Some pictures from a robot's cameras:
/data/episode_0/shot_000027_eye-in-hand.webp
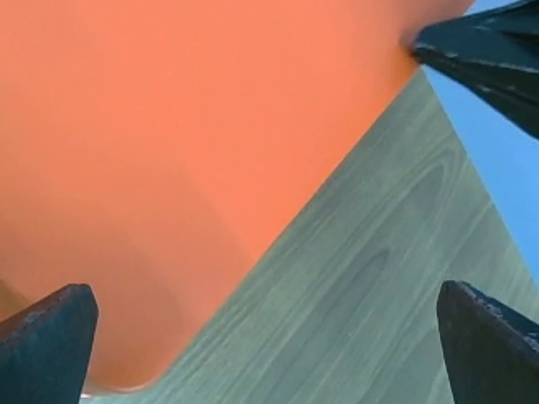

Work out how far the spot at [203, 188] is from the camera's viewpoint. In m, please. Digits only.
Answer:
0.201
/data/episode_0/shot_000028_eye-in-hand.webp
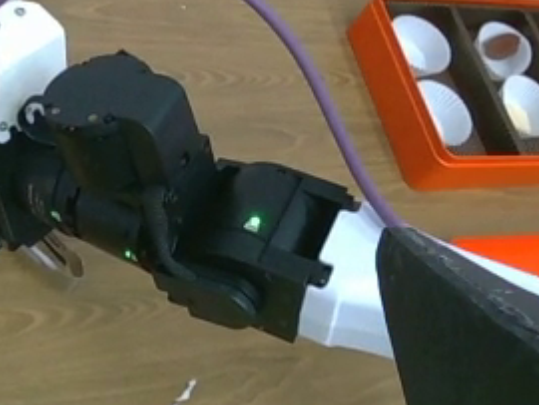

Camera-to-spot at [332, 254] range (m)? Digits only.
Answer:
0.378
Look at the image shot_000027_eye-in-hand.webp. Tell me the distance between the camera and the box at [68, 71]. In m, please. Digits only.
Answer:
0.182
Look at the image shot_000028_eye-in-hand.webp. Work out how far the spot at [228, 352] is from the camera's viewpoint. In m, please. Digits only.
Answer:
0.594
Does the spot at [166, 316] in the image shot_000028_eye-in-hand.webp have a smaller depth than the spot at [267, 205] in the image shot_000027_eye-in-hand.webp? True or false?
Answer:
false
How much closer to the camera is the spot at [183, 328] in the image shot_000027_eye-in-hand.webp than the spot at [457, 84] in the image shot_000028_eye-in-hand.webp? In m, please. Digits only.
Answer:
0.639
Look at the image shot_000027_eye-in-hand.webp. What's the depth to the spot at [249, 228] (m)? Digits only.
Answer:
0.208
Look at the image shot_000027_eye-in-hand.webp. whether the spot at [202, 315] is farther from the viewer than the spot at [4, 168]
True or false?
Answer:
true
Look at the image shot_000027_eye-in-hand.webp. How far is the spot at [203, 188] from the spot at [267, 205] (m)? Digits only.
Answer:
0.026
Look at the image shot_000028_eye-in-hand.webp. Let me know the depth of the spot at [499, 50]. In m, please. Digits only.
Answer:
0.876
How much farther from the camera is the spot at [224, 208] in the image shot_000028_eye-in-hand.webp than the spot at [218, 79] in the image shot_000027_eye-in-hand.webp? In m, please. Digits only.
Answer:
0.180
